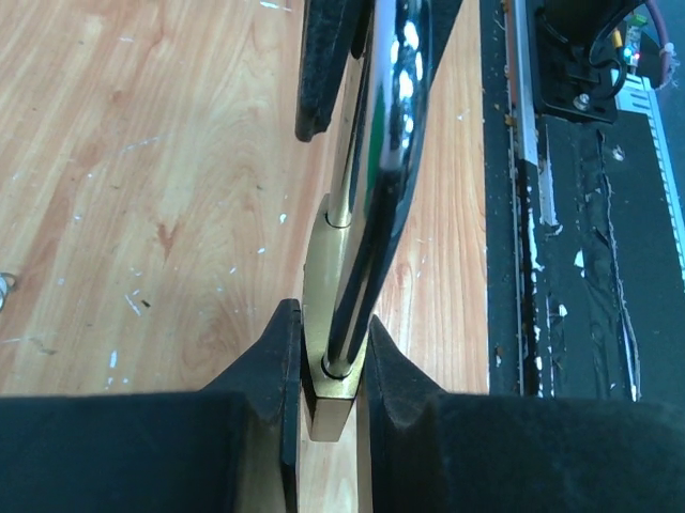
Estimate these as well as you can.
### Which sits in front relative to the camera, the spot at pixel (x=550, y=204) or the spot at pixel (x=282, y=338)?
spot at pixel (x=282, y=338)

### Distance of the spot at pixel (x=248, y=52) from the lens in inches? Round it. Digits only.
13

### Please tell me the depth of the spot at pixel (x=526, y=266) as seen from the camera. I need it in inches. Round it. Digits only.
13

### distance from camera to the spot at pixel (x=240, y=190) in inches? Round it. Digits only.
12

### How far is it from the spot at pixel (x=550, y=204) over to the spot at pixel (x=652, y=348) in inches? Round it. Digits only.
5

